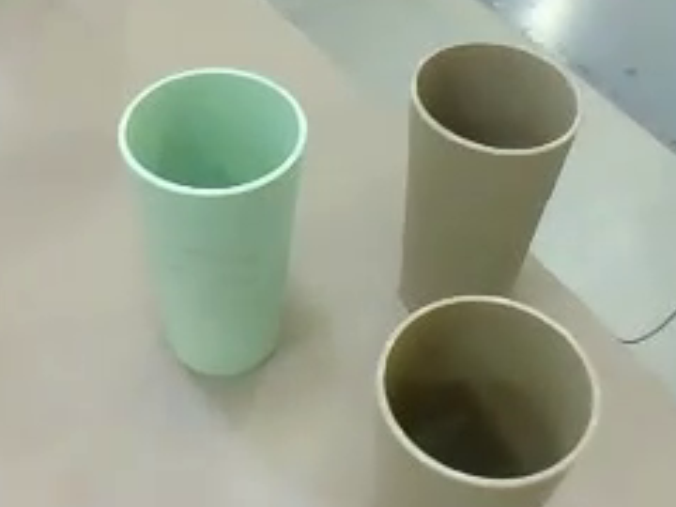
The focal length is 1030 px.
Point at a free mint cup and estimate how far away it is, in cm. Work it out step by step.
Location: (212, 139)
Edge pixels: (145, 222), (291, 222)
Apparent size = 291 - 145 = 146 px
Real size ~ 7.0 cm
Distance from the camera = focal length * real size / apparent size = 1030 * 7.0 / 146 = 49.4 cm
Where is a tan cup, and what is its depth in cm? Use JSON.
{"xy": [488, 392], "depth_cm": 44.6}
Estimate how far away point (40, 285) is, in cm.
62.8
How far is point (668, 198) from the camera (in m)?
1.76
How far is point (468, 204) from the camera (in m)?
0.51
